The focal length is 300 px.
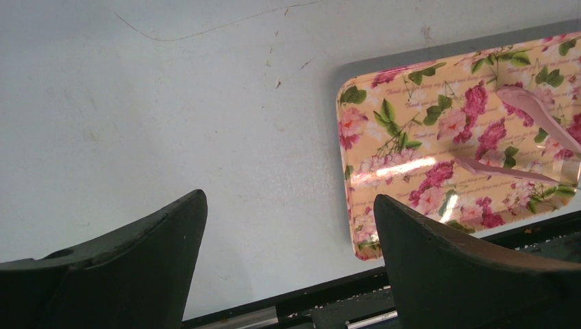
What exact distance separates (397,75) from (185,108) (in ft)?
0.67

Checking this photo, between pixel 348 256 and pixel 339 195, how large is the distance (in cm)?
8.5

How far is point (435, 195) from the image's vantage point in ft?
1.13

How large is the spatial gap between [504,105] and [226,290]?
1.235 feet

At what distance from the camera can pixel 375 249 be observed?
1.159 feet

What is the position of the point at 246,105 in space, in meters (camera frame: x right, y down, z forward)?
(-0.044, -0.057, 0.278)

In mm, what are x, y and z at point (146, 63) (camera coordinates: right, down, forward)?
(-126, -88, 252)

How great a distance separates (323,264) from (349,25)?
0.863ft

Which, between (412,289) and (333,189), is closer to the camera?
(412,289)

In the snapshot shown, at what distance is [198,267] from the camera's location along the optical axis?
12.95 inches

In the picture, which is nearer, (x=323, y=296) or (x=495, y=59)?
(x=495, y=59)

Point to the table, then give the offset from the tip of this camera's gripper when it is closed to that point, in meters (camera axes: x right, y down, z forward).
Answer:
[290,197], offset (0.000, 0.017, 0.169)

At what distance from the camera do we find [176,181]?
0.957ft

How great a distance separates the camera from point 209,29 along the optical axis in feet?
0.83

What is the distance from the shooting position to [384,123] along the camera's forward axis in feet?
1.00

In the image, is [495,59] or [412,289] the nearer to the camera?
[412,289]

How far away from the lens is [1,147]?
0.837 feet

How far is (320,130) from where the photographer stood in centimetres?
29.8
